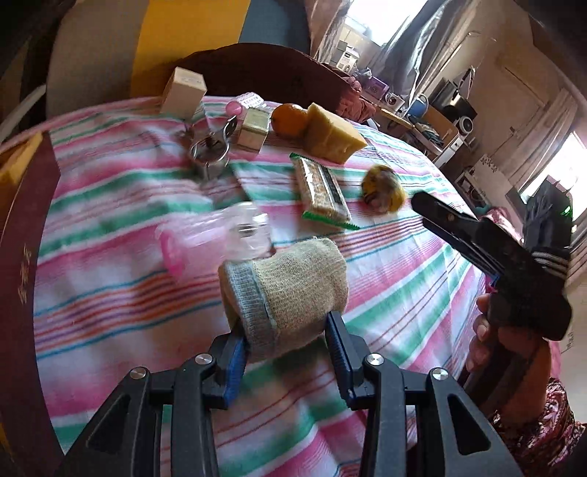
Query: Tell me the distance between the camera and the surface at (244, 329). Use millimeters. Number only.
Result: 94
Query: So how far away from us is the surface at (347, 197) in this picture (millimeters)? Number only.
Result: 265
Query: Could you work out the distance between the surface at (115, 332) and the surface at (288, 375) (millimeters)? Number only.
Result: 111
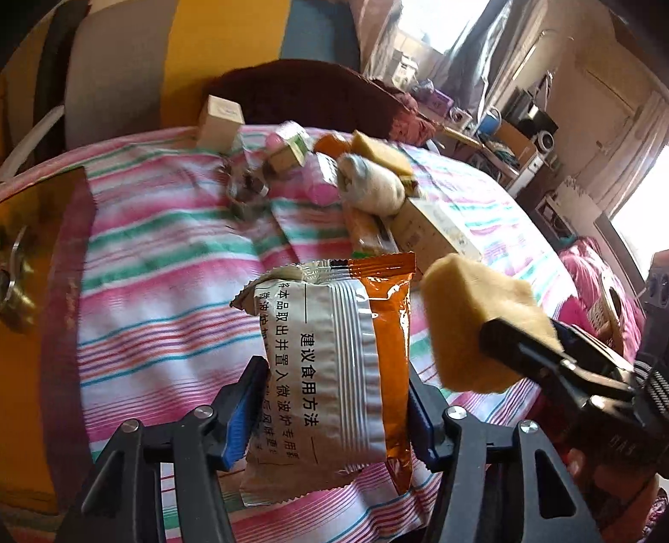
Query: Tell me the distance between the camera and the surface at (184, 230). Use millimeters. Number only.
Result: 198
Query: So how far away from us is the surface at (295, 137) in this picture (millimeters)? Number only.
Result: 277
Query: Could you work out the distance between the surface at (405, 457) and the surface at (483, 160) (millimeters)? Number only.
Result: 2041
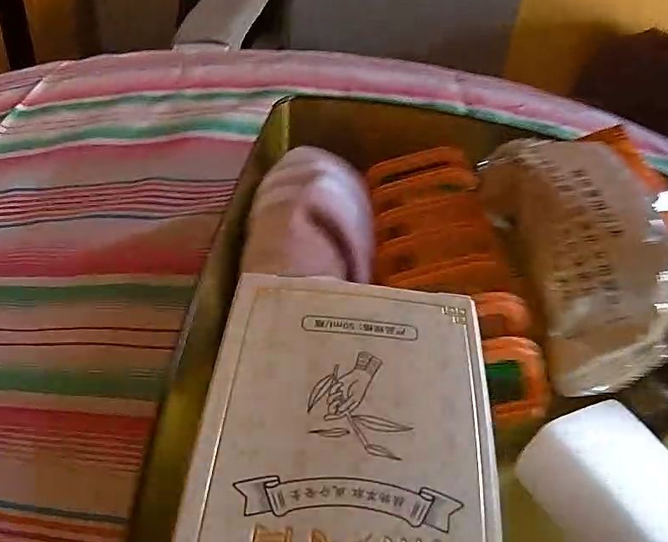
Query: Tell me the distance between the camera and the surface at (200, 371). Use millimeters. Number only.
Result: 133
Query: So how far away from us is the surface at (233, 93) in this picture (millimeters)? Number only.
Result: 337
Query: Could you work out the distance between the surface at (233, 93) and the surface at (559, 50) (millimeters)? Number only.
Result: 706
